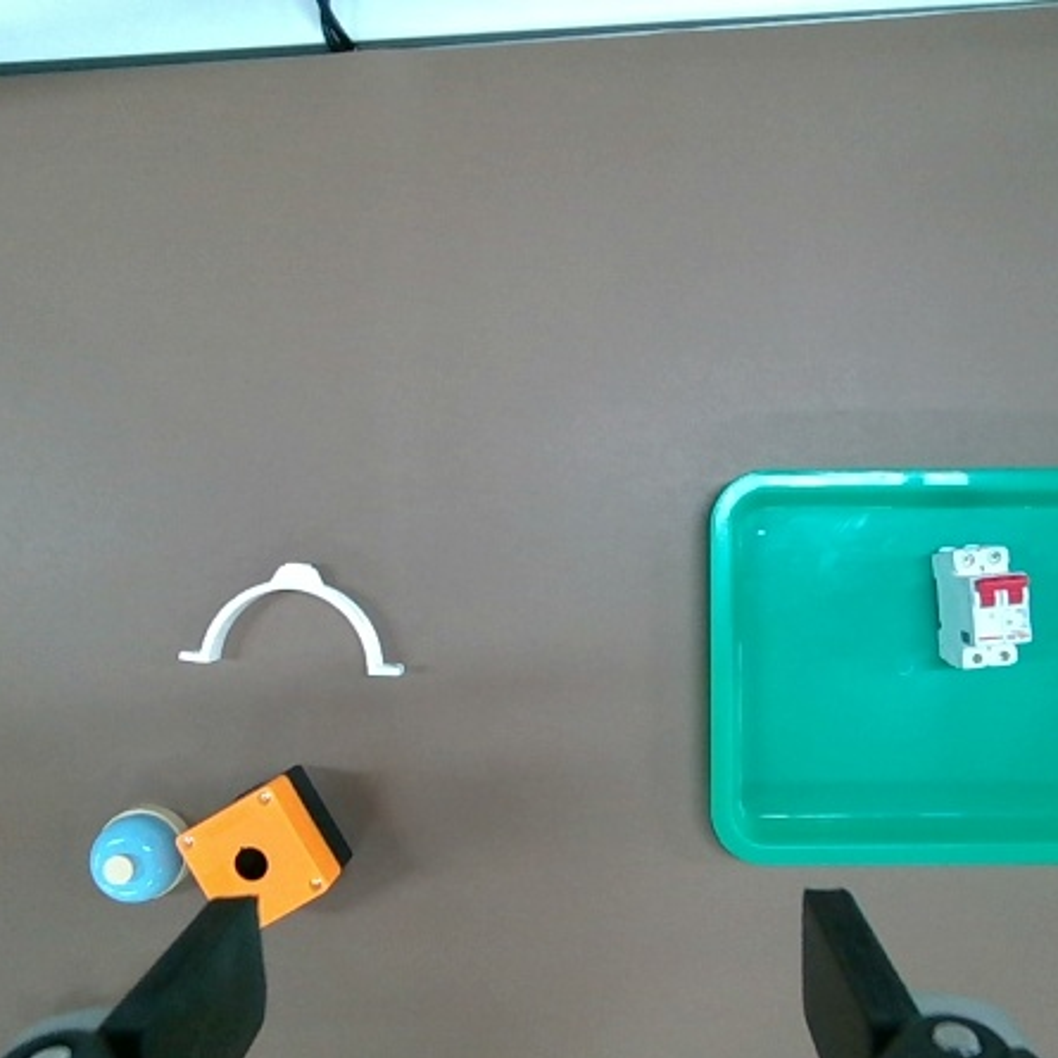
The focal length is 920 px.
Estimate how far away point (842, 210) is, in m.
0.627
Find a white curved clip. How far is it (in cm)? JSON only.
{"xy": [293, 576], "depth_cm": 62.7}
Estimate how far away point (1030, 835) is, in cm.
61.7
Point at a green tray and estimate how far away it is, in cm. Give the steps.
Location: (859, 750)
Opposite edges: (961, 471), (961, 861)
Size in the image = 861 − 471 = 390 px
Physical size ≈ 26.1 cm
Depth = focal length × physical size / size in the image = 920 × 26.1 / 390 = 61.6 cm
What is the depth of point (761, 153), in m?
0.626
